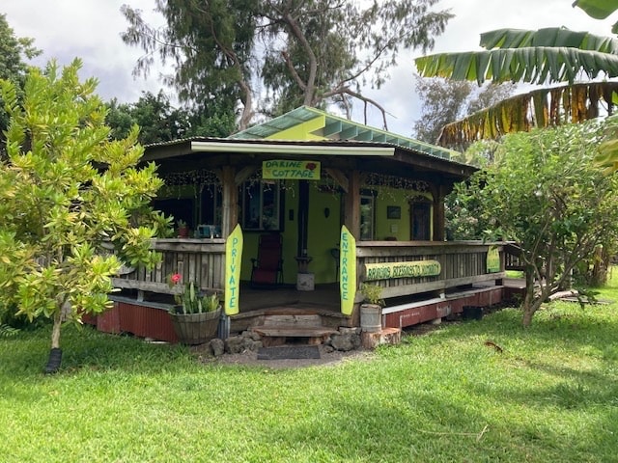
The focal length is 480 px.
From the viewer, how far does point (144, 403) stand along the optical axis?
171 inches

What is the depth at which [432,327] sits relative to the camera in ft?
27.0

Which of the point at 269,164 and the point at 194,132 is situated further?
the point at 194,132

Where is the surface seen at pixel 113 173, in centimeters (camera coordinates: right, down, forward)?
(-232, -69, 564)

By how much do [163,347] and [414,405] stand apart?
3562 mm

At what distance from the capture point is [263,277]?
9.36m

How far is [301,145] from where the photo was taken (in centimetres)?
598

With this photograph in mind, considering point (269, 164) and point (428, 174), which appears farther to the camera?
point (428, 174)

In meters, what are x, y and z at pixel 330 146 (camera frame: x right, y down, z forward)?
(0.27, -1.08, 6.00)

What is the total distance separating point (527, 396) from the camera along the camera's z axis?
4609 mm

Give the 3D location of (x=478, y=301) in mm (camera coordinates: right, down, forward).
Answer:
(3477, 1436, 9758)

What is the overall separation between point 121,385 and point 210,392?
970mm

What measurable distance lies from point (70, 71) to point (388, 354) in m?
5.21

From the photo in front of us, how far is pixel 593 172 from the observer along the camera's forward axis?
684cm

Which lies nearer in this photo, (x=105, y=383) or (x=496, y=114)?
(x=105, y=383)

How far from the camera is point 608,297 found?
12.0 meters

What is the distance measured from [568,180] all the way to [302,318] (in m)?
4.43

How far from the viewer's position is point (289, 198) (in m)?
9.90

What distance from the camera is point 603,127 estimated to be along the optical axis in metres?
6.94

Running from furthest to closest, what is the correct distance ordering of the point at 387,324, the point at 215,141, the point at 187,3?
1. the point at 187,3
2. the point at 387,324
3. the point at 215,141

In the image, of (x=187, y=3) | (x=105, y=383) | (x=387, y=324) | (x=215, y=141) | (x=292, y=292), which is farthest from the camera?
(x=187, y=3)

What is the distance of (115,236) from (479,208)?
588 cm

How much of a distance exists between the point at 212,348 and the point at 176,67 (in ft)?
55.8
